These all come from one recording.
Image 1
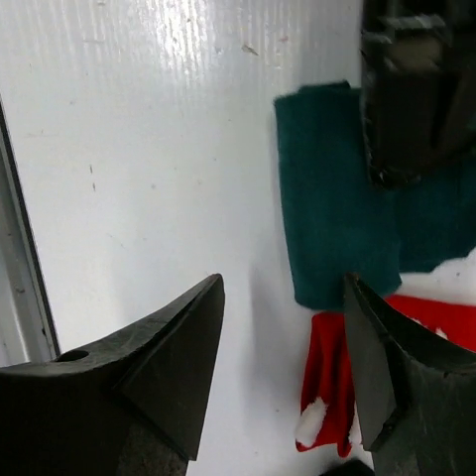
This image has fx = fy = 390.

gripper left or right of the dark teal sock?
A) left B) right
A
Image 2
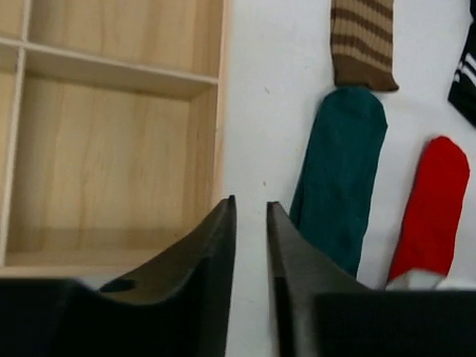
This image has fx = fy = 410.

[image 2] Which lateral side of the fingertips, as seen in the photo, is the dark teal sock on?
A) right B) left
A
